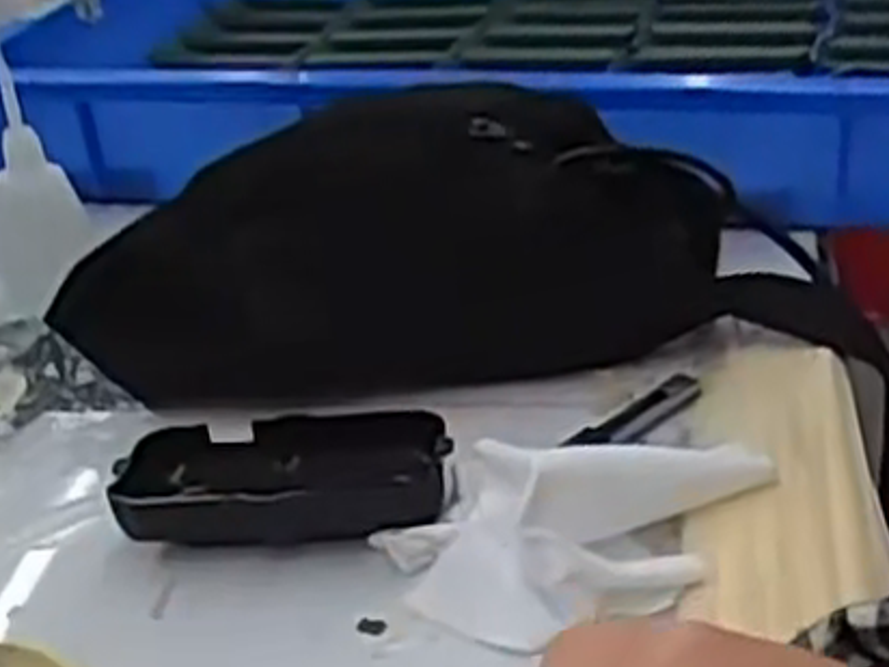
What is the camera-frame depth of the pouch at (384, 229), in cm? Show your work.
Edges: (59, 293), (726, 212)
Actual size across the line of sight: about 26.7 cm
Size in pixels = sqrt((726 - 59)^2 + (293 - 212)^2) = 672 px
Focal length: about 1490 px
Distance = focal length * actual size / size in pixels = 1490 * 26.7 / 672 = 59.2 cm
